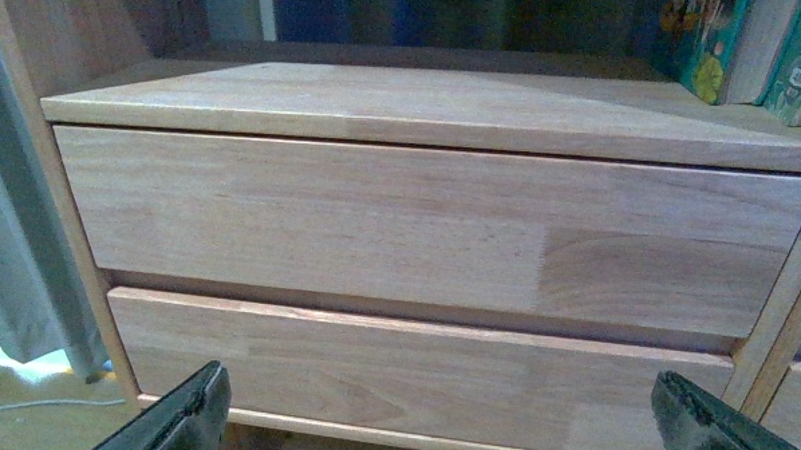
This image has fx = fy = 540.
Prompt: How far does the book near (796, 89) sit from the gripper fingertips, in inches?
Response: 15.8 in.

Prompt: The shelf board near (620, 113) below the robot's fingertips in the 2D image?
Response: No.

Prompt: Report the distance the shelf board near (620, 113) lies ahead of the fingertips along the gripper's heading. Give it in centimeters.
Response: 31.0 cm.

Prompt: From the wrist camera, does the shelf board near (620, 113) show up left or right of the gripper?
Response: Right.

